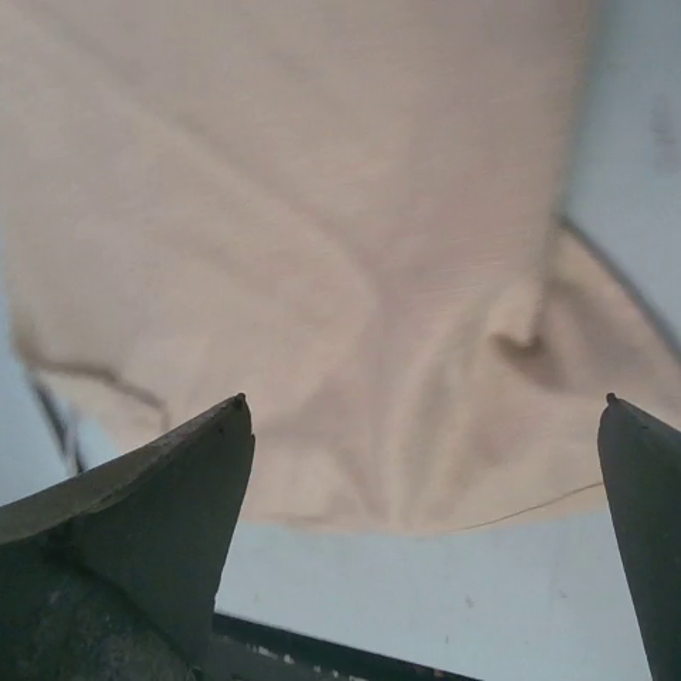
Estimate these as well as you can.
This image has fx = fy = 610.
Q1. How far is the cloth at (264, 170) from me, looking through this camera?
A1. around 28.5 cm

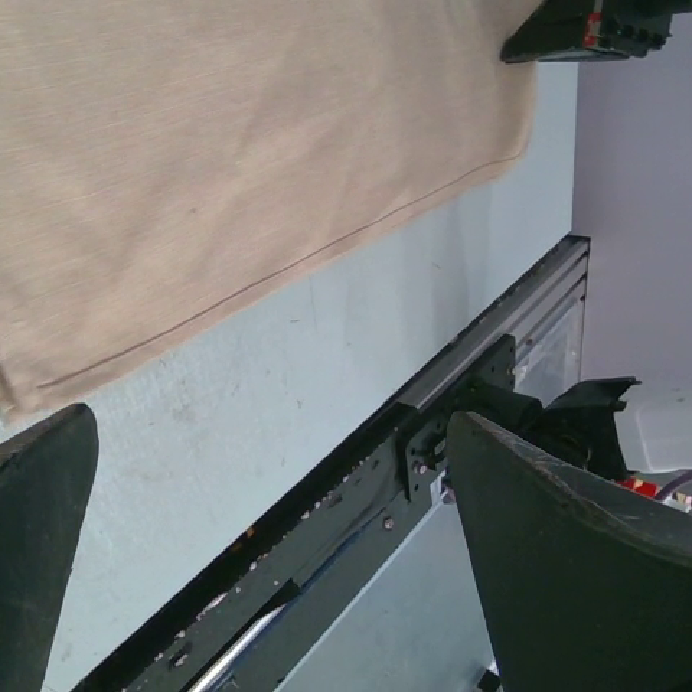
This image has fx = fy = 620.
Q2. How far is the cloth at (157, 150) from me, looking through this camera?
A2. around 28.8 cm

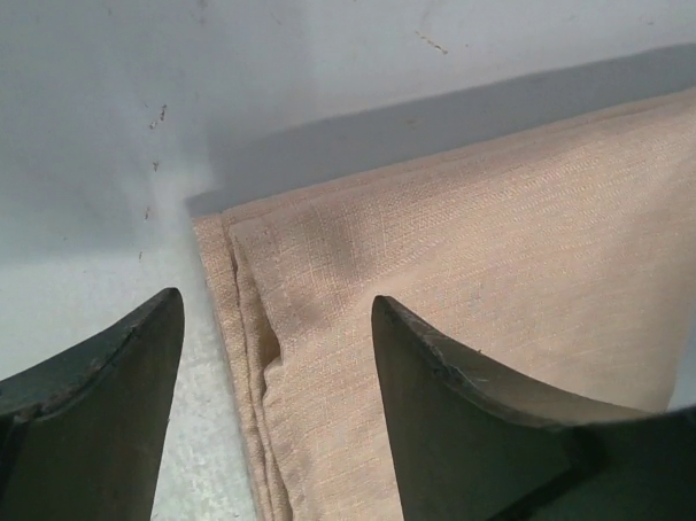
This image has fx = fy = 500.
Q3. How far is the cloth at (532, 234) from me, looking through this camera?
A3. around 21.0 cm

